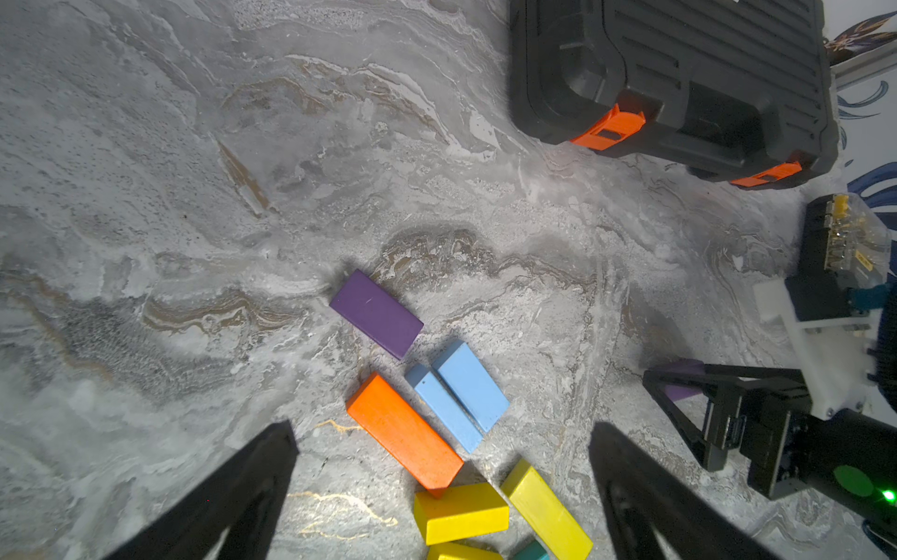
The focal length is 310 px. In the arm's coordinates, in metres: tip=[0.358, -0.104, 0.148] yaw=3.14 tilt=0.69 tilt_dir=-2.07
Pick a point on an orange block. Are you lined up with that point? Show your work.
Orange block: pixel (378, 407)
Where the gripper would land, going straight down: (372, 366)
Gap right in the image ~ 0.002 m
Gap up in the image ~ -0.022 m
Image right, in the arm's axes = (cos(yaw), sin(yaw)) = (cos(3.14), sin(3.14)) = (-1.000, 0.002)
Image up, in the arm's axes = (-sin(yaw), cos(yaw)) = (-0.002, -1.000)
Move = gap right * image right + gap up * image up = 0.002 * (-1.000, 0.002) + (-0.022) * (-0.002, -1.000) = (-0.002, 0.022) m
Target = tip + move = (0.358, -0.104) + (-0.002, 0.022) = (0.356, -0.082) m
Length of the move = sqrt((-0.002)**2 + 0.022**2) = 0.022 m
Lined up (within 0.02 m)? 0.022 >= 0.02, so no
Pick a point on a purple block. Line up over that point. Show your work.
Purple block: pixel (369, 308)
Where the gripper would land, going straight down: (372, 366)
Gap right in the image ~ -0.005 m
Gap up in the image ~ 0.038 m
Image right, in the arm's axes = (cos(yaw), sin(yaw)) = (cos(3.14), sin(3.14)) = (-1.000, 0.002)
Image up, in the arm's axes = (-sin(yaw), cos(yaw)) = (-0.002, -1.000)
Move = gap right * image right + gap up * image up = -0.005 * (-1.000, 0.002) + 0.038 * (-0.002, -1.000) = (0.005, -0.038) m
Target = tip + move = (0.358, -0.104) + (0.005, -0.038) = (0.363, -0.142) m
Length of the move = sqrt(0.005**2 + (-0.038)**2) = 0.038 m
Lined up before moving (within 0.02 m)? 0.038 >= 0.02, so no
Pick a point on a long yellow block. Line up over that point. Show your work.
Long yellow block: pixel (524, 486)
Where the gripper would land, going straight down: (372, 366)
Gap right in the image ~ 0.115 m
Gap up in the image ~ -0.090 m
Image right, in the arm's axes = (cos(yaw), sin(yaw)) = (cos(3.14), sin(3.14)) = (-1.000, 0.002)
Image up, in the arm's axes = (-sin(yaw), cos(yaw)) = (-0.002, -1.000)
Move = gap right * image right + gap up * image up = 0.115 * (-1.000, 0.002) + (-0.090) * (-0.002, -1.000) = (-0.115, 0.090) m
Target = tip + move = (0.358, -0.104) + (-0.115, 0.090) = (0.243, -0.014) m
Length of the move = sqrt((-0.115)**2 + 0.090**2) = 0.146 m
Lined up before moving (within 0.02 m)? 0.146 >= 0.02, so no
